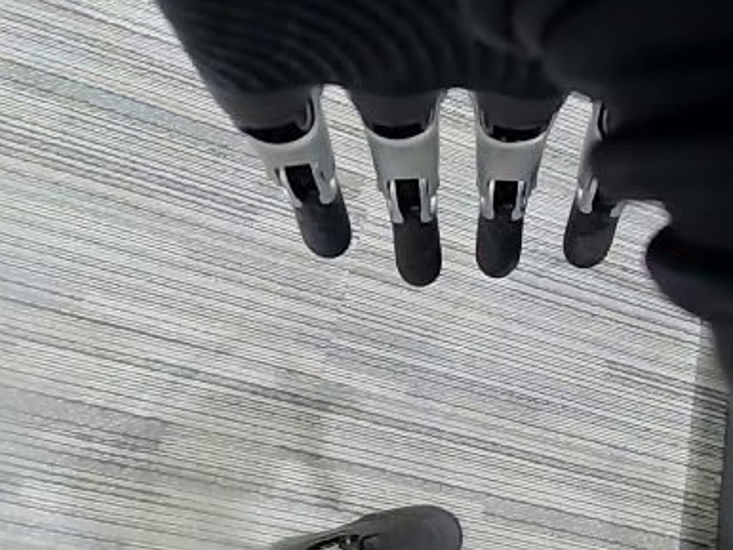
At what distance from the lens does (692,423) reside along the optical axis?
1.725 ft

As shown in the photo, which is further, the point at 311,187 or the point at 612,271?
the point at 612,271

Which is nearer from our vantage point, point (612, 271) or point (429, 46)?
point (429, 46)

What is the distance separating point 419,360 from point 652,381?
228 millimetres

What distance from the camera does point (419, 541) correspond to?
0.47 metres

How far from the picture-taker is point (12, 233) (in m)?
0.52

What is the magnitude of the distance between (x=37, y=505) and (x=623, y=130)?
1.736ft

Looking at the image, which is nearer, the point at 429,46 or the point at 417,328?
the point at 429,46

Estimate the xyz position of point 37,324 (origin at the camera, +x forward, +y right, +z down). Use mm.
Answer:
(507, -253, 42)

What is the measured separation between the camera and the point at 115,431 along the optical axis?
19.32 inches

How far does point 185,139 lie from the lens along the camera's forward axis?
0.56 m

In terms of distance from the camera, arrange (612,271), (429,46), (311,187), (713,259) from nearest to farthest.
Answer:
(713,259) → (429,46) → (311,187) → (612,271)

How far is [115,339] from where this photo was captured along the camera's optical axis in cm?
50.9

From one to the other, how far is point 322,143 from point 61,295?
0.44 m

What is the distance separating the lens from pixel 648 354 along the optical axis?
0.54 metres

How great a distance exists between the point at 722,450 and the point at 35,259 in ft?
2.05

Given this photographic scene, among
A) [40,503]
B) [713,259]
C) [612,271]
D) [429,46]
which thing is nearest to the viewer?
[713,259]

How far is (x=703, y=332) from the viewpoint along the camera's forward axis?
551 millimetres

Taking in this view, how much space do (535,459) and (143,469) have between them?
32.5cm

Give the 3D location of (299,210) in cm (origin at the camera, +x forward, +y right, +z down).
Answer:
(16.4, -1.7, -1.7)

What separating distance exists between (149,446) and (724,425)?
0.52 metres

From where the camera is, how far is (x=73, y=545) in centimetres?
46.8

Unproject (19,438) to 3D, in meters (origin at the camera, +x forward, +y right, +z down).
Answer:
(0.485, -0.259, 0.127)
